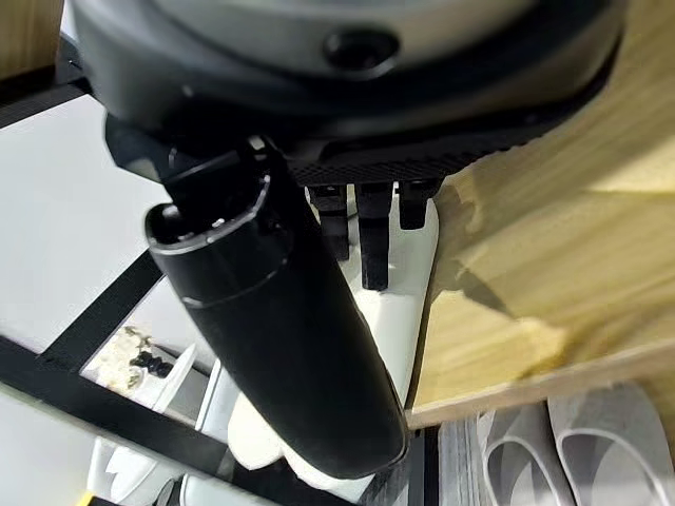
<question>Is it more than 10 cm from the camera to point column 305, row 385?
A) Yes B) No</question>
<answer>B</answer>
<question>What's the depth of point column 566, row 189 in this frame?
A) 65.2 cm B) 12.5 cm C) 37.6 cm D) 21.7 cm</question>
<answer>B</answer>
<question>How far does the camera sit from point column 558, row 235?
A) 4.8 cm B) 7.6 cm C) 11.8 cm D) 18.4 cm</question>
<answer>C</answer>
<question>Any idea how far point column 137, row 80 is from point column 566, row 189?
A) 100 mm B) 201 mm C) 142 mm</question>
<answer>C</answer>
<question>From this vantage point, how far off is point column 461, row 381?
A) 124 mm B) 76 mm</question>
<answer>A</answer>
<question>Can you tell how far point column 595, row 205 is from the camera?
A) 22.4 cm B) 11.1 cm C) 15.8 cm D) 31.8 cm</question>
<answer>B</answer>
